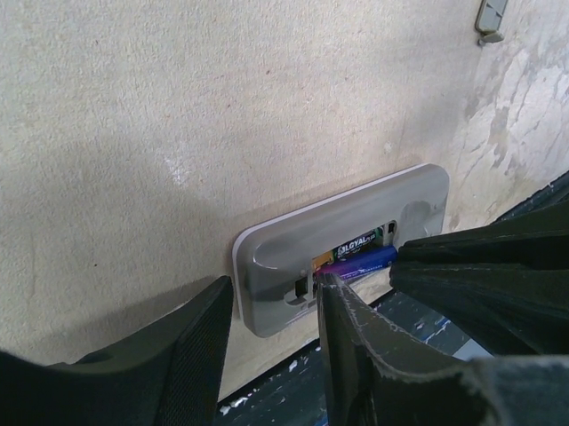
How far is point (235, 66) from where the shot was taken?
13.0cm

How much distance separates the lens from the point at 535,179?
0.342 m

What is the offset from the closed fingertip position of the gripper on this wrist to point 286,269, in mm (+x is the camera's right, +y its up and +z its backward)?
(3, 4, 0)

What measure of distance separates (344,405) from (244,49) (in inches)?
4.42

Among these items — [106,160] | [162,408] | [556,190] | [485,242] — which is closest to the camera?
[162,408]

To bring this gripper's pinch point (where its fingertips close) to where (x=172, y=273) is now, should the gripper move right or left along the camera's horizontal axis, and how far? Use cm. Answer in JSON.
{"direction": "left", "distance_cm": 3.9}

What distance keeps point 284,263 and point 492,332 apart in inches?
3.56

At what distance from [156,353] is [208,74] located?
0.291 ft

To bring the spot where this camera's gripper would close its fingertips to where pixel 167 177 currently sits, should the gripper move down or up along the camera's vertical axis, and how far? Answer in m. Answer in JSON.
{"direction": "up", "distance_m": 0.037}

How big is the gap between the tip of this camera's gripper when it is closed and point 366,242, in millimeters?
50

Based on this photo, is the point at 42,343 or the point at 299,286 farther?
the point at 299,286

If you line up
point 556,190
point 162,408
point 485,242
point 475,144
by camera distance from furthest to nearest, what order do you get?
point 556,190
point 475,144
point 485,242
point 162,408

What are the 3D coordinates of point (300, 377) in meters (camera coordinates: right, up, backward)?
(0.009, -0.091, -0.209)

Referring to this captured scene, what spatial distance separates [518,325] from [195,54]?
0.479 feet

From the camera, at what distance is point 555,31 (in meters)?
0.268

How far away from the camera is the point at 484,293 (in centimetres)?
13.4

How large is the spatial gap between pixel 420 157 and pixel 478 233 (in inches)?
3.03

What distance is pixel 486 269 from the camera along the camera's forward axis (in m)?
0.135

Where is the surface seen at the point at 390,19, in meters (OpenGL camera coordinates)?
(0.047, 0.085, -0.166)

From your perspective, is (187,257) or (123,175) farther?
(187,257)

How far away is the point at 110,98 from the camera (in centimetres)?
11.1

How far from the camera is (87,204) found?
0.116m

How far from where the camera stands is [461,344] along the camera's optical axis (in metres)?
0.332

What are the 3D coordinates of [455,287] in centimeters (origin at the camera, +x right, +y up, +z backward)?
(6.5, -2.8, -14.3)

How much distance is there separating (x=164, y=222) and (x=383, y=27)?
12.4 cm

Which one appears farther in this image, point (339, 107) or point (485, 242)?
point (339, 107)

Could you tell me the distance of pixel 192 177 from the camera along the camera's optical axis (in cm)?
13.4
